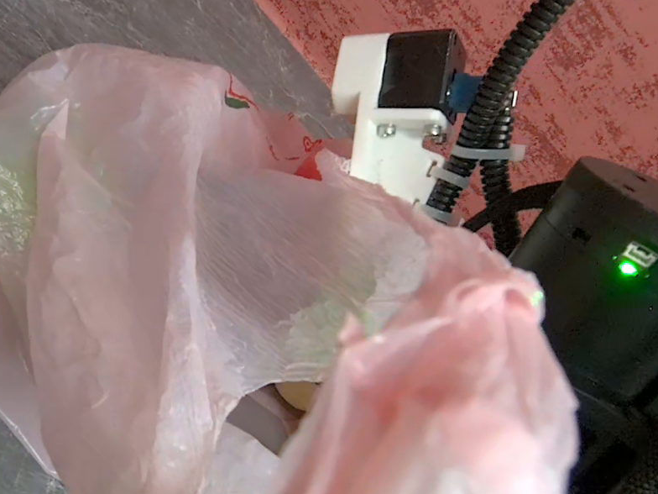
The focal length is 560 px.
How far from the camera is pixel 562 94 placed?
0.663m

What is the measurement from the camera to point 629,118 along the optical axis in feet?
2.210

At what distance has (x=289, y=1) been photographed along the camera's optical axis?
0.626 m

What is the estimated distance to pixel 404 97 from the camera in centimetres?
24.5

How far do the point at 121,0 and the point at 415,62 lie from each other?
0.925ft

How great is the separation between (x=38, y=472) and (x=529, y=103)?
59.3 centimetres

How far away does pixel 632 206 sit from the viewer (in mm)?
193

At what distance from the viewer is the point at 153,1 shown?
454 millimetres

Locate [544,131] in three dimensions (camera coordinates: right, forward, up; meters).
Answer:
(0.210, 0.691, 0.112)

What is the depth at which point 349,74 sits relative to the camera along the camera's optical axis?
0.251m

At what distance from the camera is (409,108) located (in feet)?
0.803

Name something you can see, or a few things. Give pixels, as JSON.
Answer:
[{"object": "bag", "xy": [143, 245]}]

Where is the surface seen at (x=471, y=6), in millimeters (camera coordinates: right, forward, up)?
(125, 615, 215)
